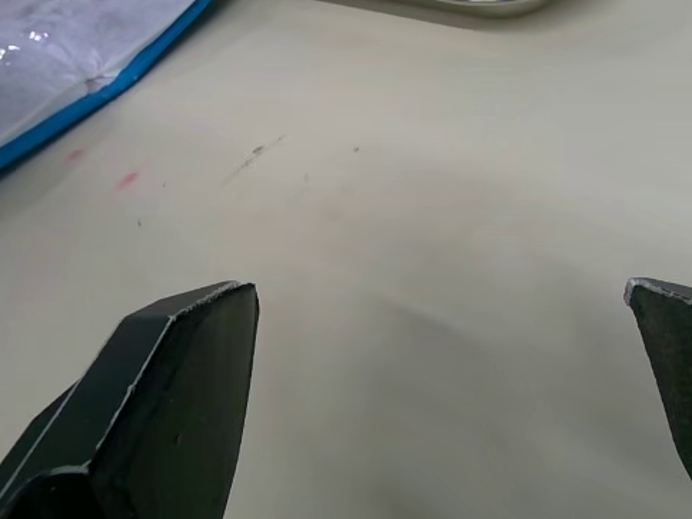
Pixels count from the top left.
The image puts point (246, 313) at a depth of 3.7 inches.
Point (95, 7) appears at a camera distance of 12.2 inches.
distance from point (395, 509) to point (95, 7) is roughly 12.1 inches
